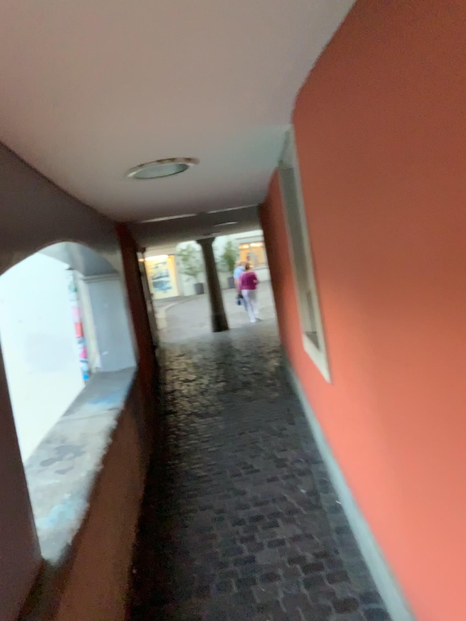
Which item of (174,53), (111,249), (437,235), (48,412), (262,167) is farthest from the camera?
(111,249)

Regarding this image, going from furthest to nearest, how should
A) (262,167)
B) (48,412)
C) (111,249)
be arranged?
1. (111,249)
2. (262,167)
3. (48,412)

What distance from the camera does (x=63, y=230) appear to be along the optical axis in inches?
113

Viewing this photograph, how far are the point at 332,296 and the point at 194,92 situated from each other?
87cm

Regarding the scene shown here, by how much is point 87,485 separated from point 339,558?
1147 millimetres

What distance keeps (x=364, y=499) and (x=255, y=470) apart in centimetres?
150

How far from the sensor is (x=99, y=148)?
2115mm

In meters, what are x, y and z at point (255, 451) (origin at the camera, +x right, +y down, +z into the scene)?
(0.17, 1.07, 3.81)

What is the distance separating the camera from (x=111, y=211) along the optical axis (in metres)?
4.09

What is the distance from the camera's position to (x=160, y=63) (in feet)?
4.57

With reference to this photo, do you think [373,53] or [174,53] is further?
[174,53]

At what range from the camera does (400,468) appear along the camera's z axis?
1.47m

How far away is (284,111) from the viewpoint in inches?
86.0

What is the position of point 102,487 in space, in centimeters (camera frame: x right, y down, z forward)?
(-55, 78, 223)

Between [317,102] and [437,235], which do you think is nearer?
[437,235]

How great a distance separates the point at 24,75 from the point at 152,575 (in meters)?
2.16

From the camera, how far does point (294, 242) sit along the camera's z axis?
306 centimetres

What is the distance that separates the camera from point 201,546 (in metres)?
2.62

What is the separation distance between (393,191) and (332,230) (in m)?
0.56

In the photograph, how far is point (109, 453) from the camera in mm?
2604

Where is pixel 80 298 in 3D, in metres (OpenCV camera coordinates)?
(-1.29, -0.05, 4.45)

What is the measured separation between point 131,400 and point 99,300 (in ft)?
3.58

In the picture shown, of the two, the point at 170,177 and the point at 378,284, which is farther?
the point at 170,177
